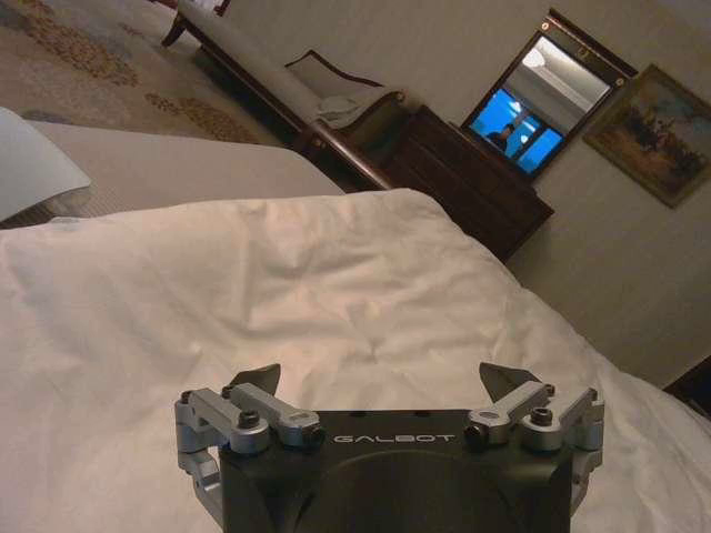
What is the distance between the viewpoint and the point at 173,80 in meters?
2.79

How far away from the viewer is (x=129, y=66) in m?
2.50

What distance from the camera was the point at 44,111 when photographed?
1.63m

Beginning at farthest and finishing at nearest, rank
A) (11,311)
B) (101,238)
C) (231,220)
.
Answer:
(231,220)
(101,238)
(11,311)

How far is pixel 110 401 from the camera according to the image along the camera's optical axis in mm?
302

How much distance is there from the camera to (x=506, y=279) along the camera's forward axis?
1421mm

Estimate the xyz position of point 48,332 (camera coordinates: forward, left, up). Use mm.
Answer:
(296, 211, -41)

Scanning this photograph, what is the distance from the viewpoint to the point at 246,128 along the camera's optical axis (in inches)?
117.61

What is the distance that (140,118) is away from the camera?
6.870 feet

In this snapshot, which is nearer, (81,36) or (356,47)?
(81,36)

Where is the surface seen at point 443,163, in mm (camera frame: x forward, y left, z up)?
(3042, -598, 755)

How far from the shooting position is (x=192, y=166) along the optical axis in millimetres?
1067

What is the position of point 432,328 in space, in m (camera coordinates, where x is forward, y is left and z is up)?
(0.750, -0.128, -0.095)

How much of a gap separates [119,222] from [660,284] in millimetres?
3695

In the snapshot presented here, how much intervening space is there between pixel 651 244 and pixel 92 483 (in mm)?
3695

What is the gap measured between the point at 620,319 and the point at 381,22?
116.20 inches

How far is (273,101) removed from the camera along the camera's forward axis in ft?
10.21

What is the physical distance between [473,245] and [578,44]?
2433 millimetres

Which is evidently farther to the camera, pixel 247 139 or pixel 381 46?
pixel 381 46

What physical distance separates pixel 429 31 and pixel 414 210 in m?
2.58

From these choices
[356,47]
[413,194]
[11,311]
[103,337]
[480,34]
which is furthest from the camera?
[356,47]

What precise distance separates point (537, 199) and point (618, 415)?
2.10 metres

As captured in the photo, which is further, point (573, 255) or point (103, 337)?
point (573, 255)
